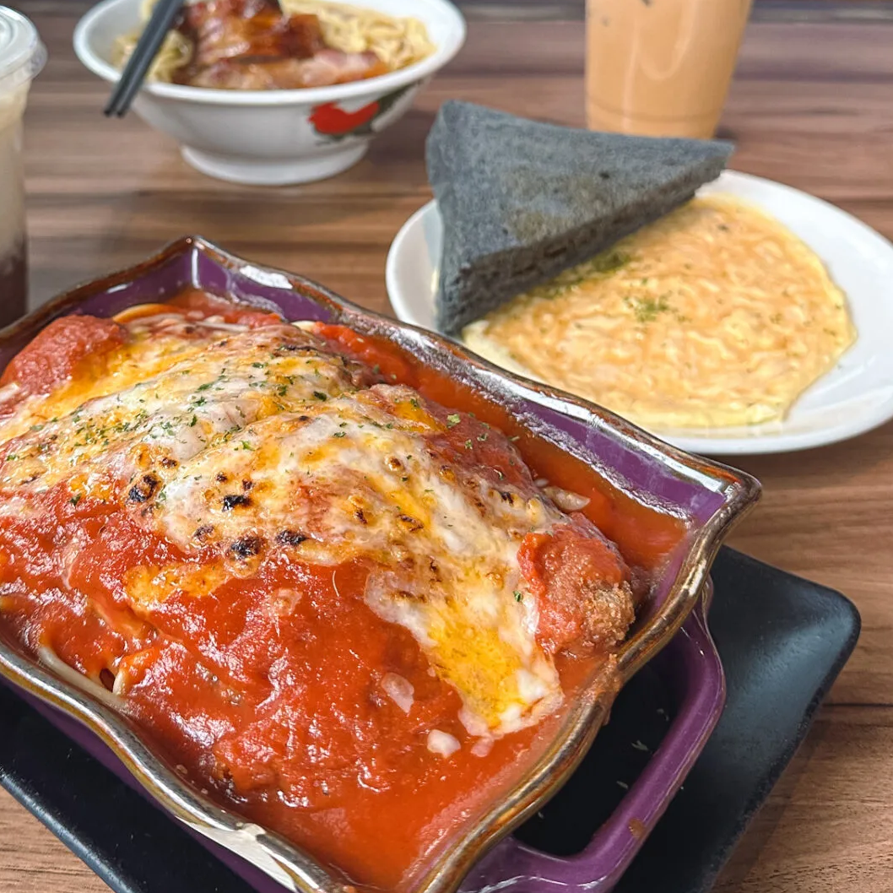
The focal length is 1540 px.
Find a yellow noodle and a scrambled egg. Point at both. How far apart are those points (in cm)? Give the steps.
Yellow noodle: at (334, 29), depth ≈ 71.0 cm
Scrambled egg: at (680, 323), depth ≈ 53.8 cm
Offset across the image ≈ 17.5 cm
Depth offset = 71.0 - 53.8 = 17.2 cm
Distance = sqrt(offset across the image^2 + depth offset^2) = sqrt(17.5^2 + 17.2^2) = 24.5 cm
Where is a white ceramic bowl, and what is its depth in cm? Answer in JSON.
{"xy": [289, 110], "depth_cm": 62.1}
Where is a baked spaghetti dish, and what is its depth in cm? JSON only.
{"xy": [274, 563], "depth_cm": 35.2}
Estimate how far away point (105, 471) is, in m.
0.377
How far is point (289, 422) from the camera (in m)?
0.376
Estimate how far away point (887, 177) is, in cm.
65.7
